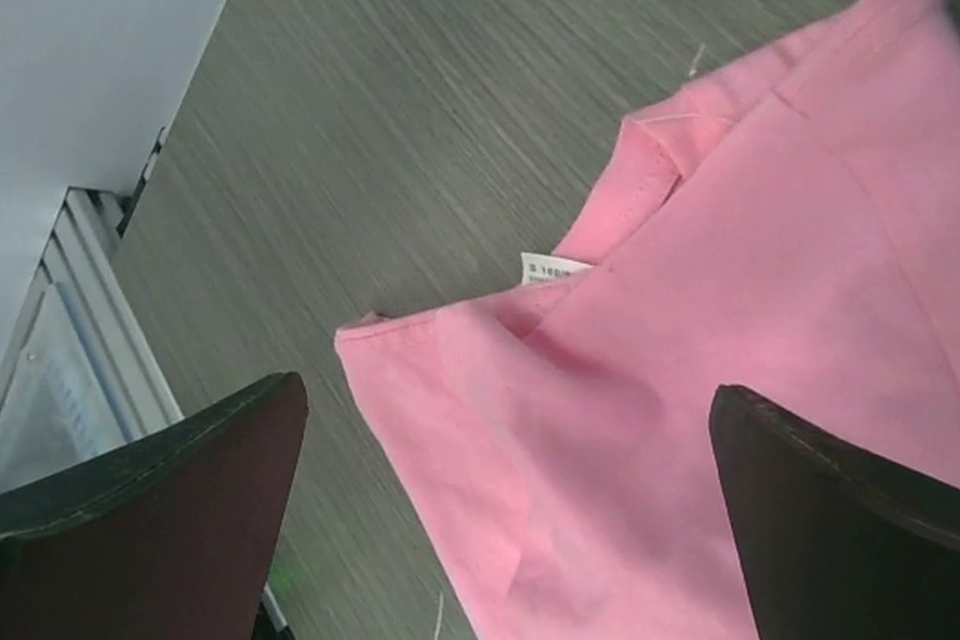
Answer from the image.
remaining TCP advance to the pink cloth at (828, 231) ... 6 cm
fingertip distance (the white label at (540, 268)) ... 11 cm
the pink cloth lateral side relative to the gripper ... Right
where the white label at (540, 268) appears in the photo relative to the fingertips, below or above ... Above
